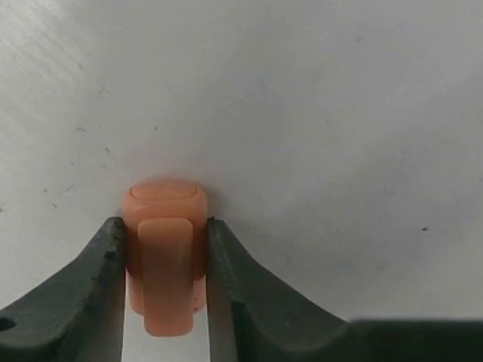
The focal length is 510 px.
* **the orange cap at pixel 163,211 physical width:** 17 millimeters
